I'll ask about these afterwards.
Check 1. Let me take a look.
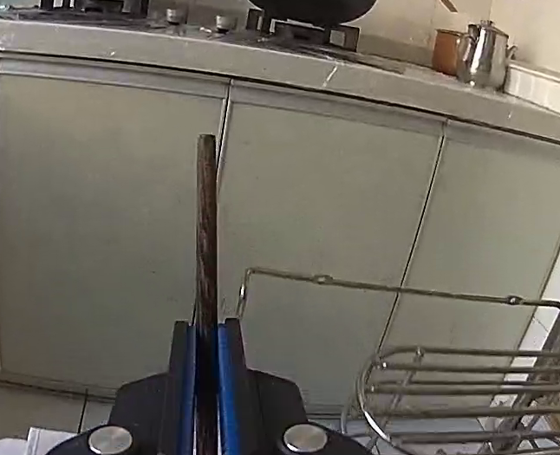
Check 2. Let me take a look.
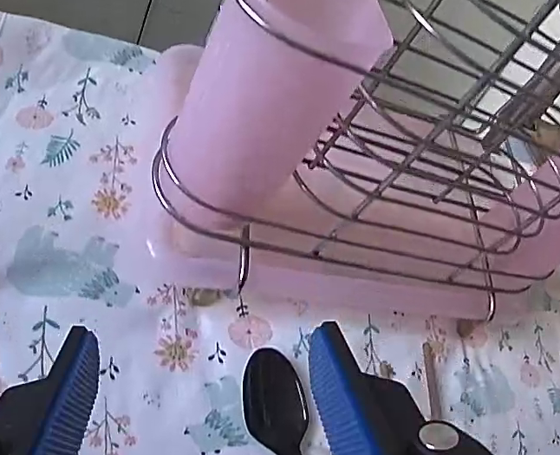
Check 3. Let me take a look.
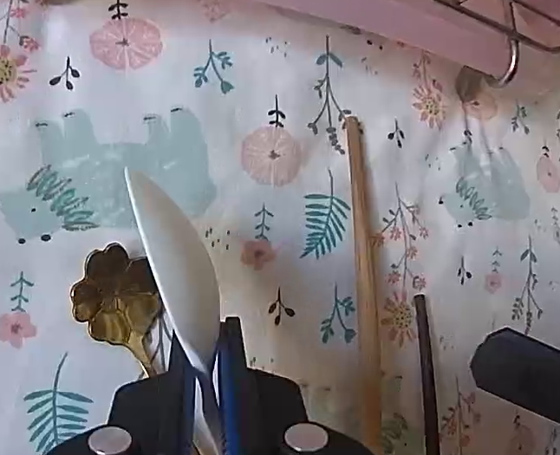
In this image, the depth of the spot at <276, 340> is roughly 16.7cm.
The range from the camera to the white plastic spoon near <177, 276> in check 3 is 11.8cm.
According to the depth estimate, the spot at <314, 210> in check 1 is 94.0cm from the camera.
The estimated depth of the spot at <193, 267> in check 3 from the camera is 12.2cm.
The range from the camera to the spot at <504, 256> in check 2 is 31.5cm.
